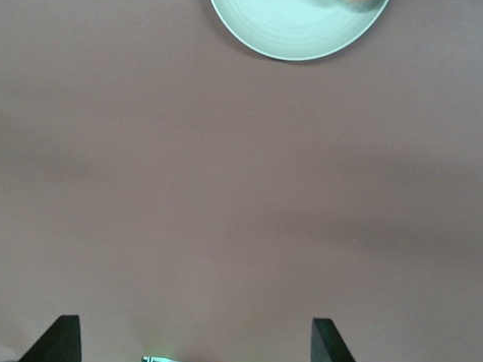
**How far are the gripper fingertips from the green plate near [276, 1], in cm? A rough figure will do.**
approximately 44 centimetres

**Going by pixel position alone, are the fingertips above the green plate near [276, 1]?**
no

